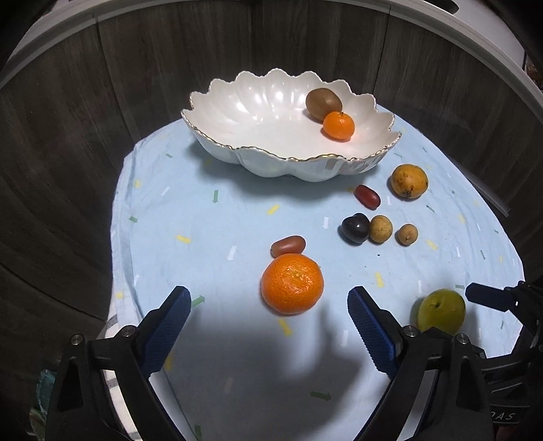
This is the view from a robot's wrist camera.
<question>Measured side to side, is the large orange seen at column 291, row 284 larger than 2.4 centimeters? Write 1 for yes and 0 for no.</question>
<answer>1</answer>
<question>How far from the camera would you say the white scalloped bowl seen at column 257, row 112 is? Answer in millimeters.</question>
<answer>311 millimeters</answer>
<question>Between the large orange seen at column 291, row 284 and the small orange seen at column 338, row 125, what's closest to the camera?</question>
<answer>the large orange</answer>
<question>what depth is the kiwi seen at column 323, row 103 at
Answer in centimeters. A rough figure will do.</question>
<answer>27 centimeters</answer>
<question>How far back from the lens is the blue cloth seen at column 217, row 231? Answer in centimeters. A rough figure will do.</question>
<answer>19 centimeters</answer>
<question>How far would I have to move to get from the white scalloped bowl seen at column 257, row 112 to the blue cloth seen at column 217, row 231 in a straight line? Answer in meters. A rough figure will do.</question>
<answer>0.23 meters</answer>
